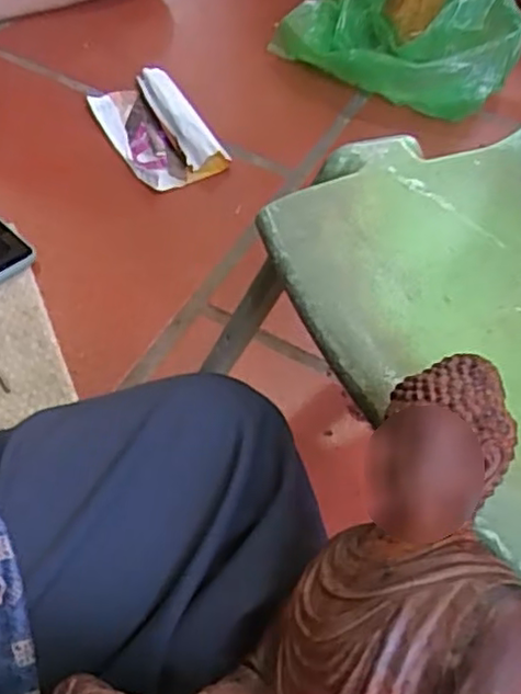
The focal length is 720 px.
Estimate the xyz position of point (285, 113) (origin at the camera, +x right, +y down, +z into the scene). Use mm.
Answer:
(34, -330, 1010)

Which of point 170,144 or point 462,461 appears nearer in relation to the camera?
point 462,461

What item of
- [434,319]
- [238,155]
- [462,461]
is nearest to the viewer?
[462,461]

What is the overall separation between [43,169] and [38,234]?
89 millimetres

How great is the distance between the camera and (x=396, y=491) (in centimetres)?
31.5

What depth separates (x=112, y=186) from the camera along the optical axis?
805mm

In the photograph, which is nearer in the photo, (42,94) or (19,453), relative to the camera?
(19,453)

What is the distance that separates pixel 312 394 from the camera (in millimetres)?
676

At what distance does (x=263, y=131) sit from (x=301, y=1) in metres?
0.176

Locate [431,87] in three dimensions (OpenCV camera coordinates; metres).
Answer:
(0.207, -0.319, 0.892)

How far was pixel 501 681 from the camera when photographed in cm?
25.6

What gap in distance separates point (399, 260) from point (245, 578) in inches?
7.99

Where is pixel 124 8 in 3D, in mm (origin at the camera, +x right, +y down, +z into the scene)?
(-199, -495, 1021)

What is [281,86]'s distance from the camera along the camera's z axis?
3.267 feet

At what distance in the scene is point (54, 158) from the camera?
80.2 centimetres

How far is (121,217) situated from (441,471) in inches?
22.47

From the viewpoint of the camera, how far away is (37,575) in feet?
1.109

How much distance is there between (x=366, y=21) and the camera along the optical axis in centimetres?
100.3

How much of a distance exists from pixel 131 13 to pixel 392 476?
917 mm

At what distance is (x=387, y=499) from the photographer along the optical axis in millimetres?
322

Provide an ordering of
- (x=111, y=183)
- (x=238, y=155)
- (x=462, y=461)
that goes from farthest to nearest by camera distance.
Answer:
(x=238, y=155)
(x=111, y=183)
(x=462, y=461)

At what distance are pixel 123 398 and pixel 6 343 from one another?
1.024ft
